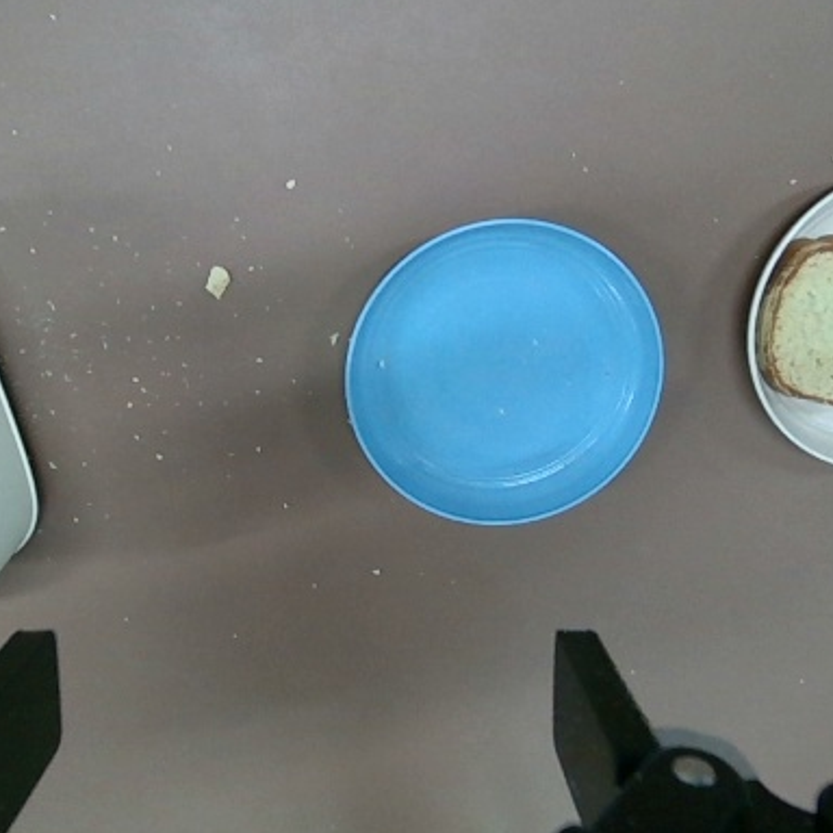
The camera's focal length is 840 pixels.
**Question:** Move the jaws to point at the blue plate located at x=508, y=352: how far each way in centimeters? Round it. Write numbers in words.
**Answer:** Ten centimetres to the right, two centimetres up.

